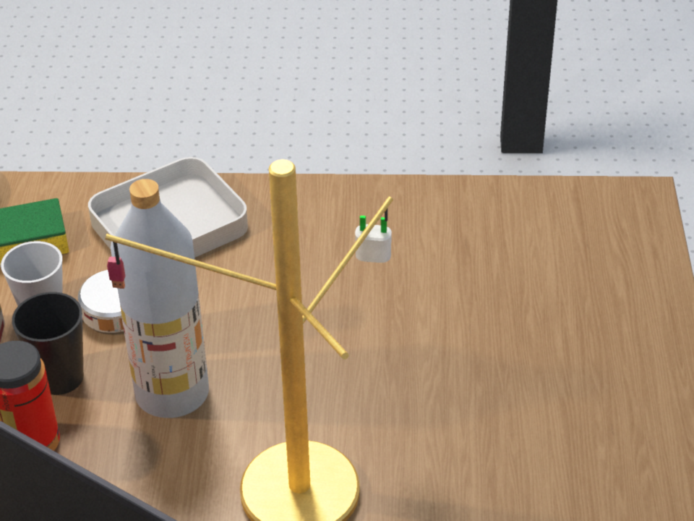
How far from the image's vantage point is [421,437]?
1.70m

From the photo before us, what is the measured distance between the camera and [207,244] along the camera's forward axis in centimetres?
192.6

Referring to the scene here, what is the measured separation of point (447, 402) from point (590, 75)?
1773 millimetres

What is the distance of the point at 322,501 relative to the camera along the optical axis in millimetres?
1617

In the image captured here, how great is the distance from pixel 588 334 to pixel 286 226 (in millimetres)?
586

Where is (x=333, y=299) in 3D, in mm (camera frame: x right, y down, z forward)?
(-17, 49, 1866)

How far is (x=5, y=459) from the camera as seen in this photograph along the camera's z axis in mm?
1437

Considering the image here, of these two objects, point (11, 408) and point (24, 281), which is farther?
point (24, 281)

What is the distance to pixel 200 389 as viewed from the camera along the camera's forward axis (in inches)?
67.91

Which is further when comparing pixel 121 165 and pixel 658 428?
pixel 121 165

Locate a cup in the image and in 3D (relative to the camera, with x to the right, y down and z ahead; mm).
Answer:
(32,270), at (-391, 12, 1851)

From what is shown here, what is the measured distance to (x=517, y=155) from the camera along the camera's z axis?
3.15 meters

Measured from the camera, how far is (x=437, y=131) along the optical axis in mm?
3213

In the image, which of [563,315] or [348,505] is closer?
[348,505]

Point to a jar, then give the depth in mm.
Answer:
(27, 394), 1602 mm

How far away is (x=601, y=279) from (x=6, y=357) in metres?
0.75

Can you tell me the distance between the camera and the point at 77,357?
1729mm

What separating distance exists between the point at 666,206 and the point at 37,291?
32.73 inches

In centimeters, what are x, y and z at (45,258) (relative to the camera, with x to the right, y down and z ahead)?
(-37.3, -0.2, 184.1)
